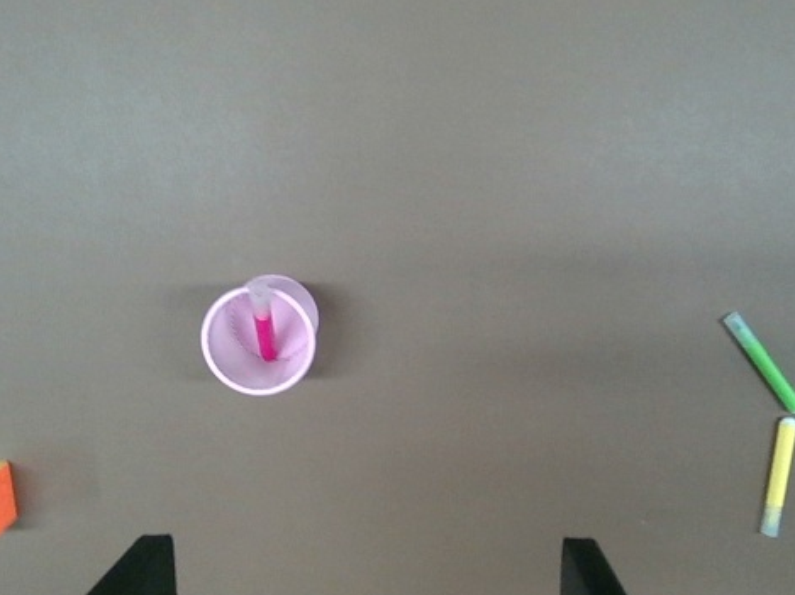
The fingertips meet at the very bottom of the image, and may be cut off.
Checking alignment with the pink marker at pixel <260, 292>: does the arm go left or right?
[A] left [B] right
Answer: A
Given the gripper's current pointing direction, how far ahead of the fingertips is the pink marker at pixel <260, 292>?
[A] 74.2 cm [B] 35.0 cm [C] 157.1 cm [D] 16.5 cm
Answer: B
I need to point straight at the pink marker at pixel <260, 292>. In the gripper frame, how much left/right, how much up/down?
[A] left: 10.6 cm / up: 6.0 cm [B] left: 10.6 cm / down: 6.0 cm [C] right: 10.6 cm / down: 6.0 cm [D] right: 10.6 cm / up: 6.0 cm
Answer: A
